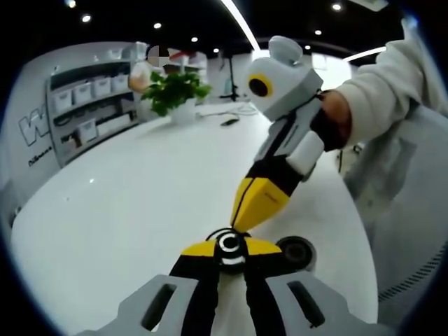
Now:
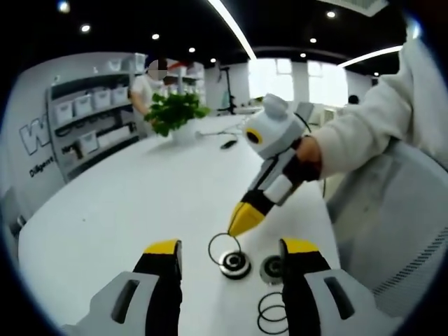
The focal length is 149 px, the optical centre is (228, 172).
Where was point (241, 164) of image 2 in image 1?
[244, 139]
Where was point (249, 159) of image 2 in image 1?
[251, 135]
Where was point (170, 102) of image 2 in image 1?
[169, 80]
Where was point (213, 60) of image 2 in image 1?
[216, 50]
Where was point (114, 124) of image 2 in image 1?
[114, 113]
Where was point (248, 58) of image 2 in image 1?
[252, 49]
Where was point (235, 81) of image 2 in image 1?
[238, 71]
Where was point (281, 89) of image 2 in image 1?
hidden
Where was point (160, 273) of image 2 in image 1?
on the gripper
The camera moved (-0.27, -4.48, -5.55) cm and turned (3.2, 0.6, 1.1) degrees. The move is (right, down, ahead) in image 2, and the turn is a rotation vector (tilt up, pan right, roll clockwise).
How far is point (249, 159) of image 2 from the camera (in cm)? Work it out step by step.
Same point in image 1: (251, 135)
Lens distortion: small
Corrected for the turn = (251, 135) rotated by (-3.2, -0.6, -1.1) degrees = (249, 143)
Shift in y = 143 - 159 = -16 px
Pixels from centre = 143 - 172 = -29 px
Depth = (focal length * move down - pixels from centre * move ahead) / shift = (149 * (-4.48) - (-29) * (-5.55)) / (-16) = (-667.52 - 160.95) / (-16) = -828.47 / (-16) = 51.8 cm
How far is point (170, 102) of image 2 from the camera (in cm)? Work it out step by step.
Same point in image 1: (169, 80)
Lens distortion: too large to triangulate
Depth by eye: about 65.9 cm
